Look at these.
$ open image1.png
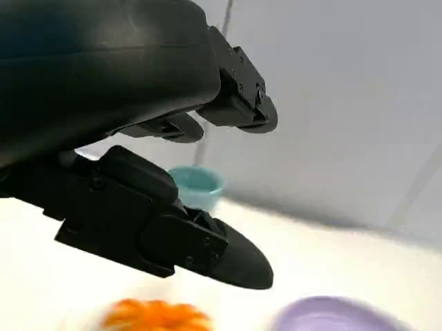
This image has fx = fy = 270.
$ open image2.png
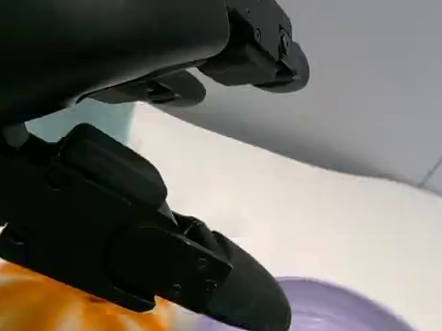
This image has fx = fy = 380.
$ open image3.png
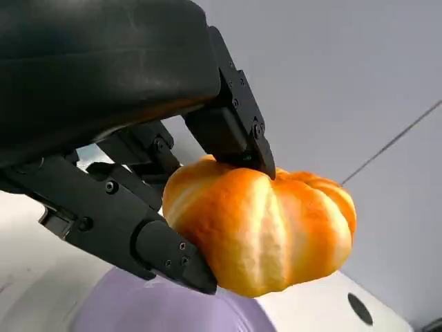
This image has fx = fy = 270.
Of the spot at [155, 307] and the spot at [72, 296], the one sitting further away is the spot at [155, 307].
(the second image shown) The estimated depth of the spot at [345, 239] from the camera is 13.9 in.
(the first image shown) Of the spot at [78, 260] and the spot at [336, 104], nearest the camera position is the spot at [78, 260].
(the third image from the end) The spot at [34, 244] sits 12.6 in from the camera.
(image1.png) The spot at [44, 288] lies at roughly 10.9 in from the camera.
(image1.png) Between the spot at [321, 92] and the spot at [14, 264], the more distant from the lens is the spot at [321, 92].
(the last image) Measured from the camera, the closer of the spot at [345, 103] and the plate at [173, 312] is the plate at [173, 312].
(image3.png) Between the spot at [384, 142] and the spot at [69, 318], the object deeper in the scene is the spot at [384, 142].
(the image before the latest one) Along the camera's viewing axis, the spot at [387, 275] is 13.0 in out.
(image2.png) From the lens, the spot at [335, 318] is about 10.9 in away.
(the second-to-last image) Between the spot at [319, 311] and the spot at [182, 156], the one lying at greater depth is the spot at [182, 156].
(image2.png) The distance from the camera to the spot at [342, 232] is 14.2 in.
